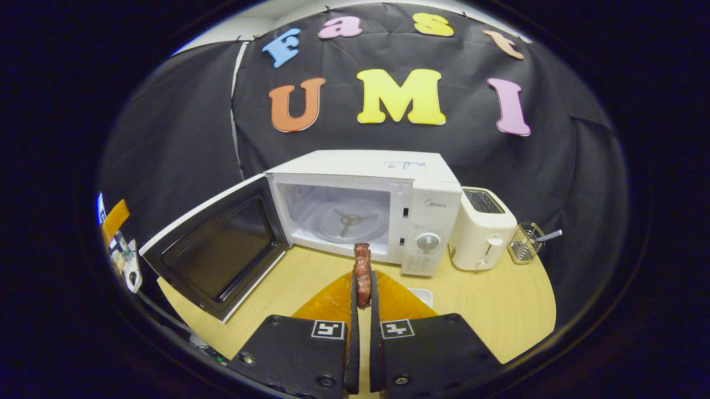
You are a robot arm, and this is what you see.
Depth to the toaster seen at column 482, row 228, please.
12.0 inches
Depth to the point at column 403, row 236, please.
14.3 inches
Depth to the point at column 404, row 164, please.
15.9 inches
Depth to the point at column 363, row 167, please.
15.4 inches
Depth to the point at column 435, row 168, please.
14.5 inches
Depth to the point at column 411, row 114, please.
23.1 inches
